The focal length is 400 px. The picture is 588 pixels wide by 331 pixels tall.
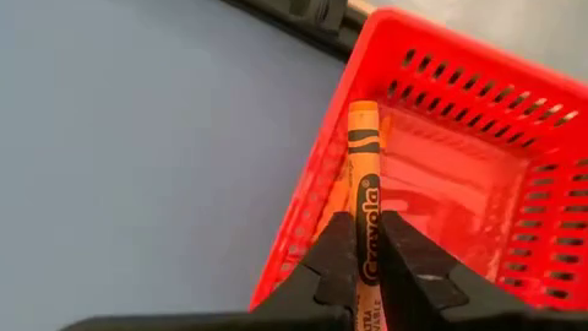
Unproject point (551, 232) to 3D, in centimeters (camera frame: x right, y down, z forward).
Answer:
(10.9, 2.8, 16.0)

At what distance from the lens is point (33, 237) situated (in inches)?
7.37

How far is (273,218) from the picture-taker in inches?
7.50

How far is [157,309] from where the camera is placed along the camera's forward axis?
183 millimetres

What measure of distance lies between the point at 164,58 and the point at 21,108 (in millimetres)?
69

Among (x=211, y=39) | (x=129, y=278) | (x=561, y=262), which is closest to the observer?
(x=561, y=262)

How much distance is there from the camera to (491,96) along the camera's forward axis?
16.3 centimetres

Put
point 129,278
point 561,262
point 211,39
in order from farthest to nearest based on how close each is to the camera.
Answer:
point 211,39, point 129,278, point 561,262

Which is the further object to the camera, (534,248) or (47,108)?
(47,108)

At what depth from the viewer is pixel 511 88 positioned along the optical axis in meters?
0.16

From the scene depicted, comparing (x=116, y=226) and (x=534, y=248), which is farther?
(x=116, y=226)

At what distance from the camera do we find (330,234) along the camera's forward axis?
90 mm

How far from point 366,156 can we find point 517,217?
0.402ft

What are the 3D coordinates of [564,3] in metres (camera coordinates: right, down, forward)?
(0.153, -0.092, 0.213)

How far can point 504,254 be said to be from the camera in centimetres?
18.2

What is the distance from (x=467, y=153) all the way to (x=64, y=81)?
0.20 metres

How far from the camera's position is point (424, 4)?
8.21 inches

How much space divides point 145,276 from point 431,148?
0.482 ft

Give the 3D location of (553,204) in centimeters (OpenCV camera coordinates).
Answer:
(11.4, 1.7, 16.5)

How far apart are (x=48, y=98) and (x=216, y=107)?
78mm

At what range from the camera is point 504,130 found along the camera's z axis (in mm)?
182

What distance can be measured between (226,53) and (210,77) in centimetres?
1.5

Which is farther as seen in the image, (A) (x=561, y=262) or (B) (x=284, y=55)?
(B) (x=284, y=55)
